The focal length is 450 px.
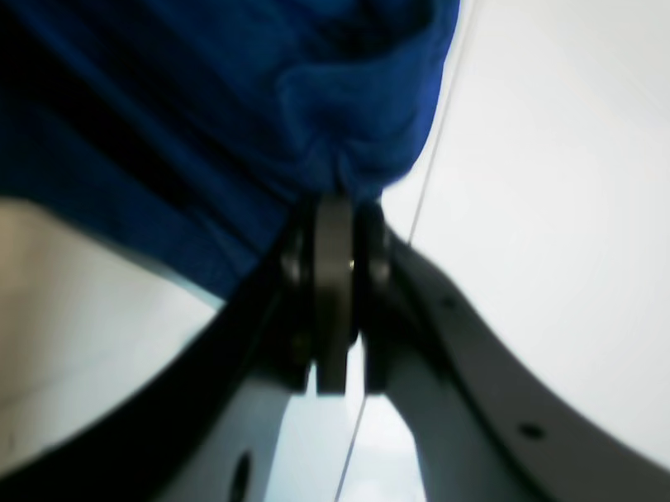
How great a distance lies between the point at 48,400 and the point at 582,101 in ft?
0.859

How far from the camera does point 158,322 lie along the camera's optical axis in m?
0.186

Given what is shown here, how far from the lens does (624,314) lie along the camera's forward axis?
21.4 cm

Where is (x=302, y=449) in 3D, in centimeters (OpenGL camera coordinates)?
(-1.4, -8.8, -19.8)

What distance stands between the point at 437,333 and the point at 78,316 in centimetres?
16.4

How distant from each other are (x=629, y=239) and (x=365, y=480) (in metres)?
0.167

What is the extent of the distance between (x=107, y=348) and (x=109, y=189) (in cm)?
6.6

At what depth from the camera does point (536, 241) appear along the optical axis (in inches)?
8.07

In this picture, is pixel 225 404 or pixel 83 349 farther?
pixel 83 349

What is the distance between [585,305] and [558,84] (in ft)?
0.335

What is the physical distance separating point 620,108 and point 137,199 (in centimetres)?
21.1

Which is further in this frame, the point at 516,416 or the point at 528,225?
the point at 528,225

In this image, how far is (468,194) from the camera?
199 mm

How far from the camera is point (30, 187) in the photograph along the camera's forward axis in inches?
6.45

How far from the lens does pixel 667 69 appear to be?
20.7 centimetres

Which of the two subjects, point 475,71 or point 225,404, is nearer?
point 225,404

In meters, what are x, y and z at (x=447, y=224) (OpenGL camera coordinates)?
(0.050, 0.012, -0.199)

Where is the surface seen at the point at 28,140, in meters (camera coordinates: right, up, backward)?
(-0.107, 0.038, -0.161)

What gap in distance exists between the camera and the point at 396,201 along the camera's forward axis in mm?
196

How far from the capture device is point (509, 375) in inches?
2.47

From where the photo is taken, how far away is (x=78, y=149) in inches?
6.38
